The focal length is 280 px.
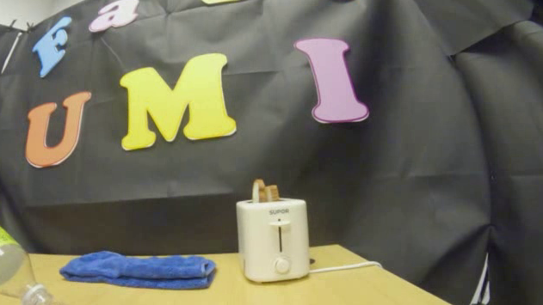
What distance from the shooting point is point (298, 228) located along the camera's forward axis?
1.554ft

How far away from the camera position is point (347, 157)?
0.727 meters

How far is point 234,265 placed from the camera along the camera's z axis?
0.588 metres

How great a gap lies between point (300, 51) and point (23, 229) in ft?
3.939

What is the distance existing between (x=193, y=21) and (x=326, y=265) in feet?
3.174

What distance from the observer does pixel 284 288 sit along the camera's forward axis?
0.421m

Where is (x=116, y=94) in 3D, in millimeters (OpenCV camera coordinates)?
(-501, -250, 811)

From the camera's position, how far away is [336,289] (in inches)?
15.62

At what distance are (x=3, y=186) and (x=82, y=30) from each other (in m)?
0.851

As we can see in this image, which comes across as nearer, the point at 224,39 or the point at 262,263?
the point at 262,263

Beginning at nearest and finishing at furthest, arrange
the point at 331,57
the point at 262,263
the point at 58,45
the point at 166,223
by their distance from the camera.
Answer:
1. the point at 262,263
2. the point at 166,223
3. the point at 331,57
4. the point at 58,45

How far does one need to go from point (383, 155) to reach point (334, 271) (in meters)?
0.385

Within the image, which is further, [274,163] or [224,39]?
[224,39]

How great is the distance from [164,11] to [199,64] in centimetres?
38.8

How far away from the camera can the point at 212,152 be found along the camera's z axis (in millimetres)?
744

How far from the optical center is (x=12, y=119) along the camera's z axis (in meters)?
0.790

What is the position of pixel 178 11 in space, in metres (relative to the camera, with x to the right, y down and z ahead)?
(-0.306, -0.648, 0.897)

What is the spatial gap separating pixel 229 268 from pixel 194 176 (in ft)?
0.996

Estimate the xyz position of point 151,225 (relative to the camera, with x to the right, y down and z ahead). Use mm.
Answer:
(-339, 228, 694)

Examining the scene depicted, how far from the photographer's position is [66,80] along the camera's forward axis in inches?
33.44

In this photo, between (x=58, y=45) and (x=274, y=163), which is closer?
(x=274, y=163)

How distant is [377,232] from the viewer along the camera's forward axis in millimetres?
693

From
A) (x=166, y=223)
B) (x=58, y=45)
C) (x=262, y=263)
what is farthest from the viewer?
(x=58, y=45)
